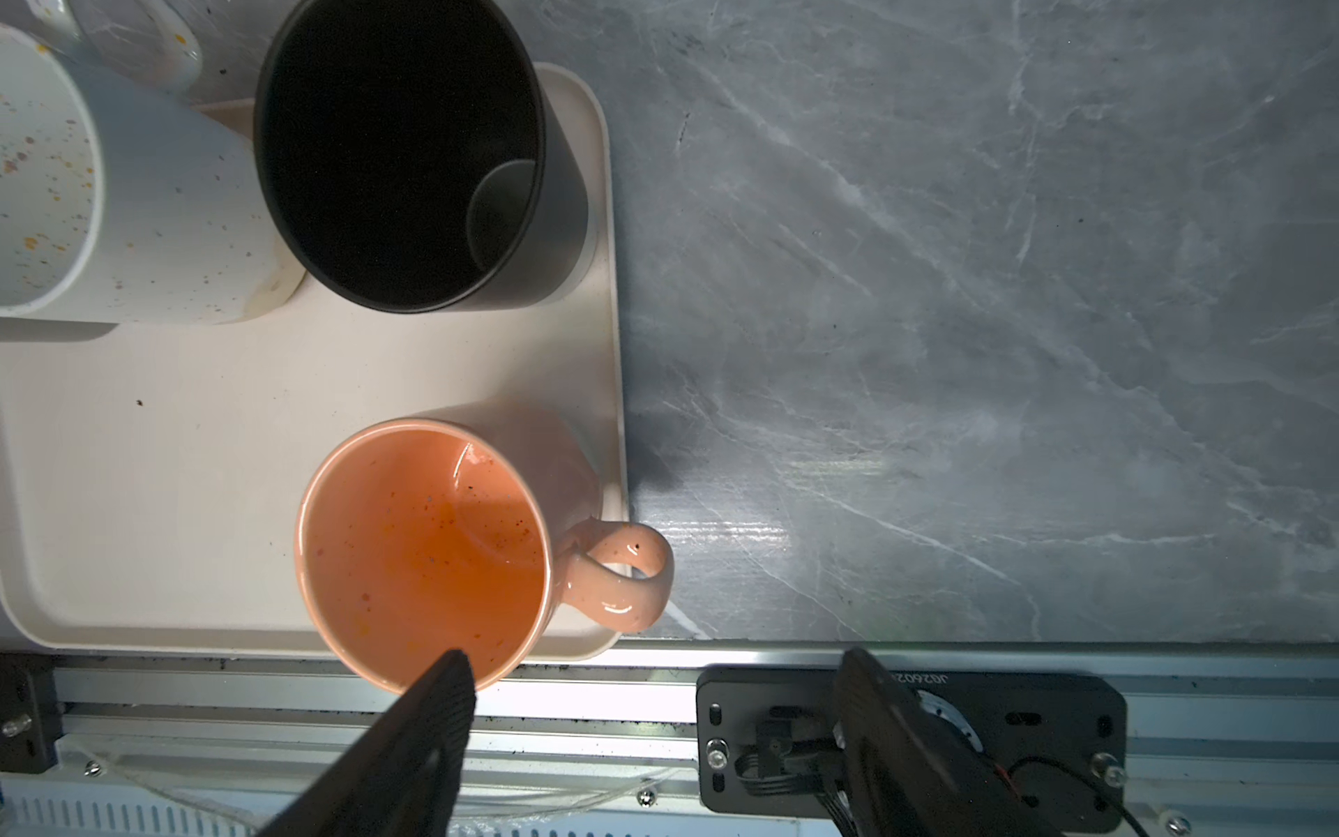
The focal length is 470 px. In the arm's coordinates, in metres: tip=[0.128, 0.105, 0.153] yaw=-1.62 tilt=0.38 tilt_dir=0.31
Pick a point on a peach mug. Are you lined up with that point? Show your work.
Peach mug: pixel (453, 533)
Where the gripper would land: (688, 477)
Gap right in the image ≈ -0.114 m
Gap up in the image ≈ -0.023 m
Image right, in the arm's axes = (cos(yaw), sin(yaw)) = (cos(-1.62), sin(-1.62)) = (-0.049, -0.999)
Image up, in the arm's axes = (-sin(yaw), cos(yaw)) = (0.999, -0.049)
Move = gap right × image right + gap up × image up = -0.114 × (-0.049, -0.999) + (-0.023) × (0.999, -0.049) = (-0.017, 0.115) m
Target = tip + move = (0.128, 0.105) + (-0.017, 0.115) = (0.111, 0.220) m
Distance to move = √((-0.017)² + 0.115²) = 0.116 m
Lined up (within 0.02 m)? 0.116 ≥ 0.02, so no
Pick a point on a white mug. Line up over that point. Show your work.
White mug: pixel (137, 228)
Where the gripper would land: (688, 477)
Gap right in the image ≈ -0.187 m
Gap up in the image ≈ 0.101 m
Image right, in the arm's axes = (cos(yaw), sin(yaw)) = (cos(-1.62), sin(-1.62)) = (-0.049, -0.999)
Image up, in the arm's axes = (-sin(yaw), cos(yaw)) = (0.999, -0.049)
Move = gap right × image right + gap up × image up = -0.187 × (-0.049, -0.999) + 0.101 × (0.999, -0.049) = (0.110, 0.182) m
Target = tip + move = (0.128, 0.105) + (0.110, 0.182) = (0.238, 0.287) m
Distance to move = √(0.110² + 0.182²) = 0.213 m
Lined up before the move (within 0.02 m)? 0.213 ≥ 0.02, so no
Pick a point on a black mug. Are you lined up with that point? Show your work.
Black mug: pixel (425, 187)
Where the gripper would land: (688, 477)
Gap right in the image ≈ -0.110 m
Gap up in the image ≈ 0.126 m
Image right, in the arm's axes = (cos(yaw), sin(yaw)) = (cos(-1.62), sin(-1.62)) = (-0.049, -0.999)
Image up, in the arm's axes = (-sin(yaw), cos(yaw)) = (0.999, -0.049)
Move = gap right × image right + gap up × image up = -0.110 × (-0.049, -0.999) + 0.126 × (0.999, -0.049) = (0.131, 0.104) m
Target = tip + move = (0.128, 0.105) + (0.131, 0.104) = (0.259, 0.209) m
Distance to move = √(0.131² + 0.104²) = 0.167 m
Lined up (within 0.02 m)? 0.167 ≥ 0.02, so no
